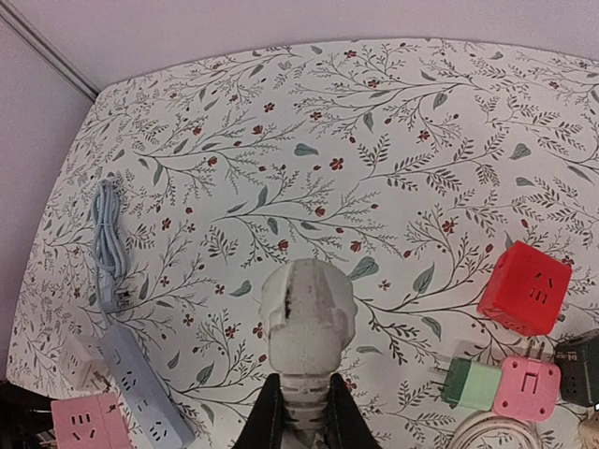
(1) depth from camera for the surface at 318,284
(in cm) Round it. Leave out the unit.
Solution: 9
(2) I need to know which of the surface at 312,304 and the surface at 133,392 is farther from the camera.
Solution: surface at 133,392
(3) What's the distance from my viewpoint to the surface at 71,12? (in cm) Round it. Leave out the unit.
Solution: 41
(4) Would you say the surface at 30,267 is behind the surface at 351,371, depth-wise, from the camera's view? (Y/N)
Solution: Y
